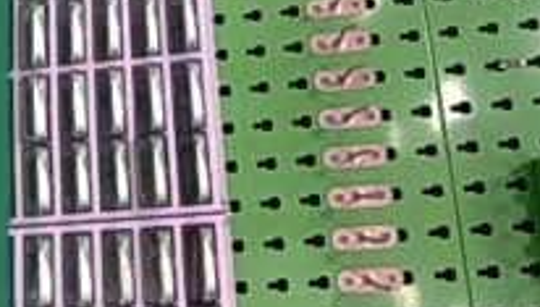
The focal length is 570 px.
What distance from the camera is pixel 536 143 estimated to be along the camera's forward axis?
0.747 meters

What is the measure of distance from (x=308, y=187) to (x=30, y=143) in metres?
0.344

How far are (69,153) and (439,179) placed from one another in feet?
1.467

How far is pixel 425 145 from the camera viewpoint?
0.744m

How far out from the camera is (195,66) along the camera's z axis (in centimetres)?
59.3

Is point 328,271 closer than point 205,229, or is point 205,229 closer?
point 205,229

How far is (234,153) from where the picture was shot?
73.9cm

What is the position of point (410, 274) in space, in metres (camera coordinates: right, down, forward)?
(0.165, 0.144, 0.735)

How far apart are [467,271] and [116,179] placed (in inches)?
17.10

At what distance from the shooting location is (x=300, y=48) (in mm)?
766

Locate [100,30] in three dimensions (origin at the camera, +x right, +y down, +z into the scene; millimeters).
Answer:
(-187, -135, 597)

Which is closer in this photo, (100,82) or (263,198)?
(100,82)

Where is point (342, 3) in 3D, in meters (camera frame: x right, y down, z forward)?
(0.094, -0.200, 0.760)

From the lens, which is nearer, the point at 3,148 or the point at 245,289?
the point at 3,148

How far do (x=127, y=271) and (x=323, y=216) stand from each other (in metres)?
0.270

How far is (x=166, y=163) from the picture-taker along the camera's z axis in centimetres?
57.8

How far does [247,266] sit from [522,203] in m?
0.341

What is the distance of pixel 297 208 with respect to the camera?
2.408 feet

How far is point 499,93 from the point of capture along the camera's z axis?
2.468ft

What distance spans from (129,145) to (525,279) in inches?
19.37

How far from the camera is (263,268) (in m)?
0.727
